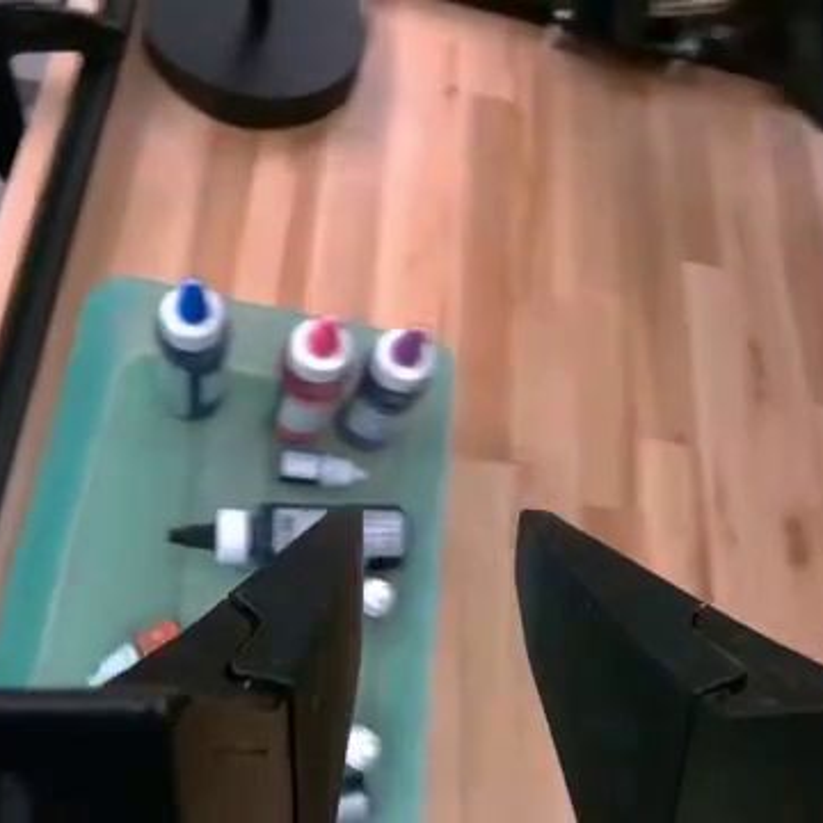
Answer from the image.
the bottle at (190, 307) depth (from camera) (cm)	33.6
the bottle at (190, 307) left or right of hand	left
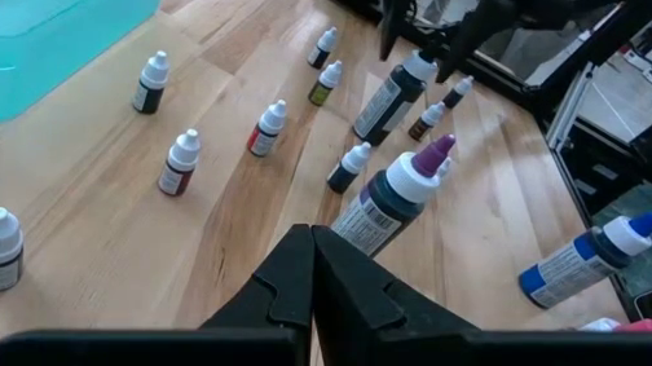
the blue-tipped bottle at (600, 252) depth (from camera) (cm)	31.2
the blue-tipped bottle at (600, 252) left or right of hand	right
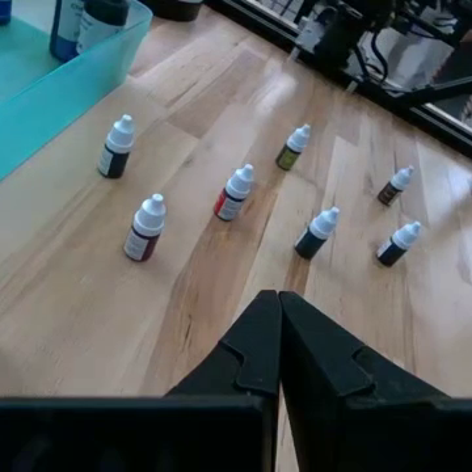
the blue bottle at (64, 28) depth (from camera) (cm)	36.0
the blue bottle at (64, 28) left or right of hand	left
